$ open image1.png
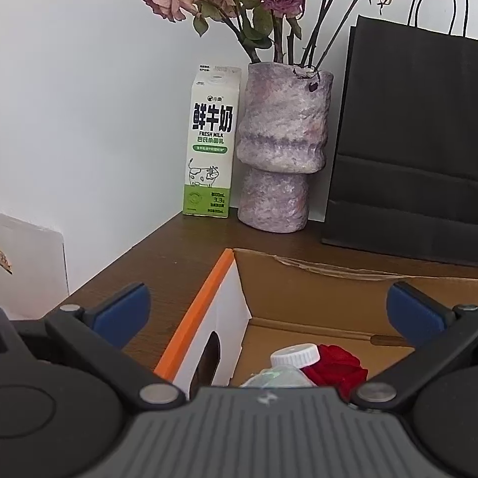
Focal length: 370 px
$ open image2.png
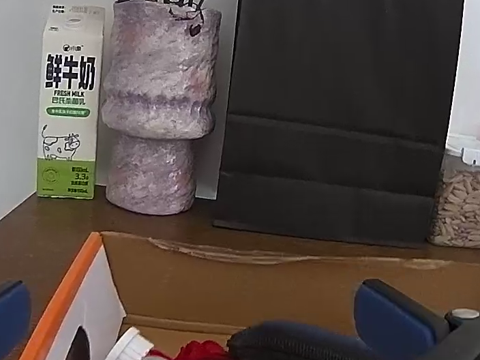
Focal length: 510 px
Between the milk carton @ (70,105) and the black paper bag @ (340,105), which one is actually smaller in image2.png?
the milk carton
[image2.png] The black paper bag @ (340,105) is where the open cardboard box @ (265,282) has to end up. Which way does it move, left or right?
right
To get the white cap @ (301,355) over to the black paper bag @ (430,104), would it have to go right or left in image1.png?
right
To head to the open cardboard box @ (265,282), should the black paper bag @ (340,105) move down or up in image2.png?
down
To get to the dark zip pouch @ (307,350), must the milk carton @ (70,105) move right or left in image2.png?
right
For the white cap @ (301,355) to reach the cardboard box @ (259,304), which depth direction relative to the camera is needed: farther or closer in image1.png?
farther
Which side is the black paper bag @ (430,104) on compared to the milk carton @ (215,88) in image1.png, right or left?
right
